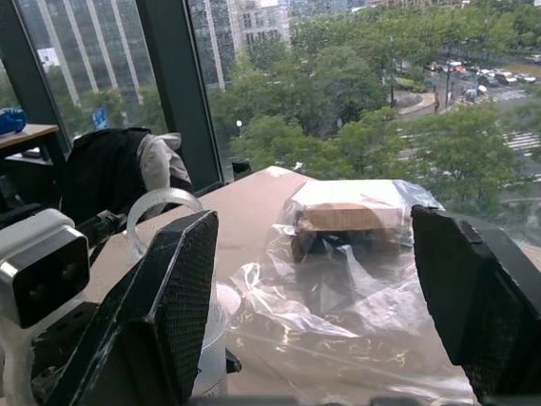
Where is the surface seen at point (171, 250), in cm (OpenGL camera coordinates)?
(-1.9, -0.9, -7.4)

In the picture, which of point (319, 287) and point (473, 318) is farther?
point (319, 287)

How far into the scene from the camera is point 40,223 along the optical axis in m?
0.19

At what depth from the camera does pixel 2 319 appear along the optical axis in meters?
0.18

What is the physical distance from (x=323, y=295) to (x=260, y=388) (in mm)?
108

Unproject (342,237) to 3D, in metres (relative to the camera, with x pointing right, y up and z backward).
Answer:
(0.084, -0.040, -0.441)

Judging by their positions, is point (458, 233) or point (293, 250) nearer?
point (458, 233)

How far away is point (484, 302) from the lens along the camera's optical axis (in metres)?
0.07

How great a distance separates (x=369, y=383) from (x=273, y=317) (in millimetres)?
113

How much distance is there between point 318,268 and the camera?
420 millimetres

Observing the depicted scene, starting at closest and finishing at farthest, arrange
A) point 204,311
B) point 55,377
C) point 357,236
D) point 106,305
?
point 106,305
point 204,311
point 55,377
point 357,236

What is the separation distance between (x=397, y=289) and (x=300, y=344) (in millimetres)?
109

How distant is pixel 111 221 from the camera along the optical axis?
23.5 centimetres

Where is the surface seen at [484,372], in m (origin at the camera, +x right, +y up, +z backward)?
(0.040, -0.031, -0.069)

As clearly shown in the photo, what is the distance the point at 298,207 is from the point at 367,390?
21.6 centimetres

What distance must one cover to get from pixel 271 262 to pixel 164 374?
1.254 ft

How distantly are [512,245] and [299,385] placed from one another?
1.015 feet

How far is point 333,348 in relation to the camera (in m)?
0.35

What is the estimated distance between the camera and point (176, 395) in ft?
0.23

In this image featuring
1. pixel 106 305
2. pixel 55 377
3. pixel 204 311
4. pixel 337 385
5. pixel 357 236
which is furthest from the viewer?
pixel 357 236

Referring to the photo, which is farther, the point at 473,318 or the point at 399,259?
the point at 399,259

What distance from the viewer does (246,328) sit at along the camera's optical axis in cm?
40.0

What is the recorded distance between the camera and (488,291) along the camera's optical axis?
69 millimetres
